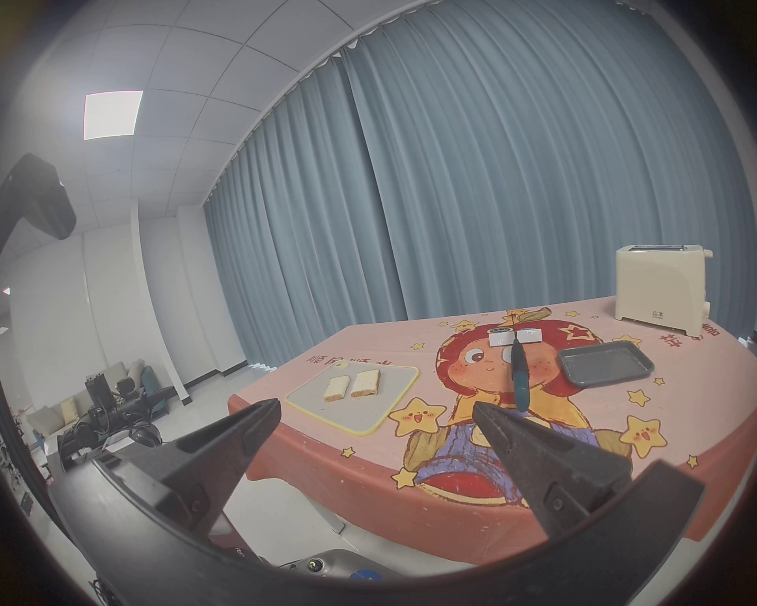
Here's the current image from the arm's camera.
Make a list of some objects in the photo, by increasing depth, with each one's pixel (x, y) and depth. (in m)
1. grey cutting board: [362, 416]; 0.315 m
2. bread slice: [336, 390]; 0.391 m
3. bread slice: [366, 383]; 0.394 m

